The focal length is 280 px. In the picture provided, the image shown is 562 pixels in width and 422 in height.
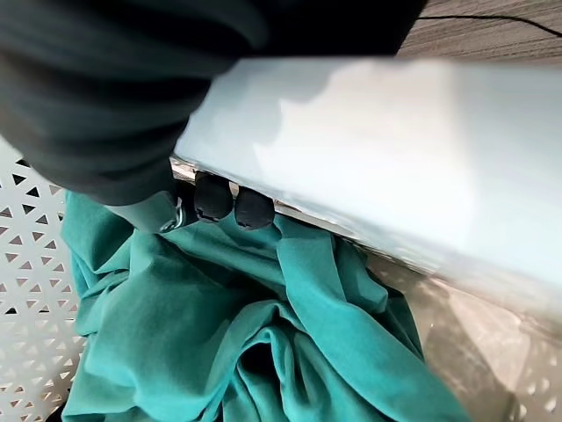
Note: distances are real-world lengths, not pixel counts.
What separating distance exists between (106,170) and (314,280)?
0.079 m

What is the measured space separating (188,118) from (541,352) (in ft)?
0.566

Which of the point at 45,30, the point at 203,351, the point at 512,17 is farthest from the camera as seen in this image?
the point at 512,17

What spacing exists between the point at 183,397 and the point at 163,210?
0.239 ft

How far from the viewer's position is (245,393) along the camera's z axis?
113 millimetres

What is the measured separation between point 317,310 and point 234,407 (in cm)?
5.2

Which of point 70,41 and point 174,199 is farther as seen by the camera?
point 174,199

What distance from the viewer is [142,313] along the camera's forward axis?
0.110m

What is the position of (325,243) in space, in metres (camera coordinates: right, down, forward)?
(0.023, 0.008, 0.112)

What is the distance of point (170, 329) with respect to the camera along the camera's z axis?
11.1 centimetres

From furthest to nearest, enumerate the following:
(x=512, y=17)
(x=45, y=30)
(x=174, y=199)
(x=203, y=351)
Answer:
1. (x=512, y=17)
2. (x=203, y=351)
3. (x=174, y=199)
4. (x=45, y=30)

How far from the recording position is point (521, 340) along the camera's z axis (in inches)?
5.03

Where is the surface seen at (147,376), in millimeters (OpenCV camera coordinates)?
(-45, 57, 104)

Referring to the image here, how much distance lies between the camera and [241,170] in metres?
0.070

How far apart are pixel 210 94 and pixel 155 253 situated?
0.264 feet

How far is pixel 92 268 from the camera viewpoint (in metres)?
0.145

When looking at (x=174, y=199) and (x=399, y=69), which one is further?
(x=174, y=199)

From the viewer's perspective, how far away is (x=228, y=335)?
0.115 meters

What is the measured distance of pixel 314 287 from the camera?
0.354 feet

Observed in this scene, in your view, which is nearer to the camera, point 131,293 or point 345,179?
point 345,179

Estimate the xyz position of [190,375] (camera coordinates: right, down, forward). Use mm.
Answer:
(-30, 59, 109)

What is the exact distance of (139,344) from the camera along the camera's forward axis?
0.106 meters

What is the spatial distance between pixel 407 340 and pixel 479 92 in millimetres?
106
